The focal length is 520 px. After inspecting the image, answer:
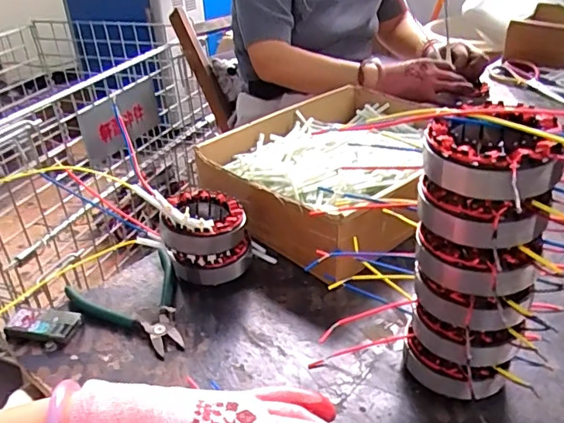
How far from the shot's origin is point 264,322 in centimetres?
51.7

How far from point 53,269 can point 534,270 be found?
0.931 metres

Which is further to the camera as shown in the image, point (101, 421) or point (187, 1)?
point (187, 1)

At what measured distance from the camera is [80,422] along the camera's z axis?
310 millimetres

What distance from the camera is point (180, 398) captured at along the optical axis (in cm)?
34.0

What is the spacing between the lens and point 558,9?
1.208 metres

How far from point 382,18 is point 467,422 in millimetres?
951

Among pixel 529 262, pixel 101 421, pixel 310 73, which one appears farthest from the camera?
pixel 310 73

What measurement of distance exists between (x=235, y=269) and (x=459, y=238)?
26.7 cm

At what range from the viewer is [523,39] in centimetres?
111.8

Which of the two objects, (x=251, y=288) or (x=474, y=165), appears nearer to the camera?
(x=474, y=165)

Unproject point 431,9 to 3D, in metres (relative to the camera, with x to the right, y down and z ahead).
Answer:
(0.511, -0.688, 1.793)

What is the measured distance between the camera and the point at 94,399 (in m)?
0.320

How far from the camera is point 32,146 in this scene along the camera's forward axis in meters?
0.975

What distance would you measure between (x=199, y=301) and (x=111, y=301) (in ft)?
0.314

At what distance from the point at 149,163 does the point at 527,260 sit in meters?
1.135

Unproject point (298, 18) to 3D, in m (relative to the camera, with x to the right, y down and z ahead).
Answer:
(0.032, -0.371, 1.010)

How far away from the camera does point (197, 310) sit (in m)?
0.537

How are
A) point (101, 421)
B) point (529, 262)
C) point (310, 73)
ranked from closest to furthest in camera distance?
point (101, 421) → point (529, 262) → point (310, 73)

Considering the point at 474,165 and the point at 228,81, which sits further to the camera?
the point at 228,81

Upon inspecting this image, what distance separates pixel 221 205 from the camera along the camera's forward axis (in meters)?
0.571

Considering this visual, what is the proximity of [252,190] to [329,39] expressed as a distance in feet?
2.039

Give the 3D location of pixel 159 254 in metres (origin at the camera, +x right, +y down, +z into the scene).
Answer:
(-0.140, 0.049, 0.596)
